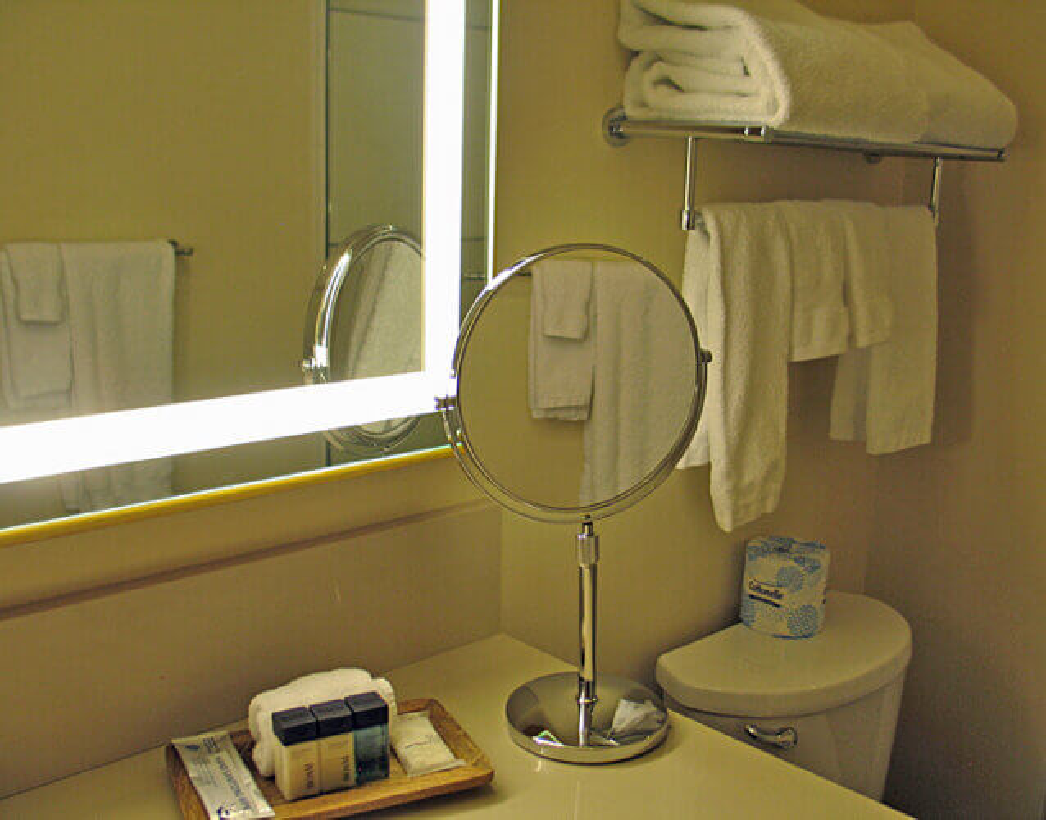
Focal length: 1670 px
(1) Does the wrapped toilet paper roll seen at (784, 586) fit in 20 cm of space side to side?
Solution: Yes
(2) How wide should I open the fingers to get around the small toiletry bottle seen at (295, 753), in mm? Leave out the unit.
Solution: 36
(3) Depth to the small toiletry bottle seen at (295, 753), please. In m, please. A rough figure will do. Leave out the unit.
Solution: 1.39
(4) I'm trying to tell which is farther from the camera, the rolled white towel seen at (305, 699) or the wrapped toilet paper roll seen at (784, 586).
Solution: wrapped toilet paper roll
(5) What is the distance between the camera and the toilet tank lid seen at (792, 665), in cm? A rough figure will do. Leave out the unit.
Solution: 189
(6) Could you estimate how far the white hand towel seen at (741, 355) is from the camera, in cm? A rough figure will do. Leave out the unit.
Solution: 178
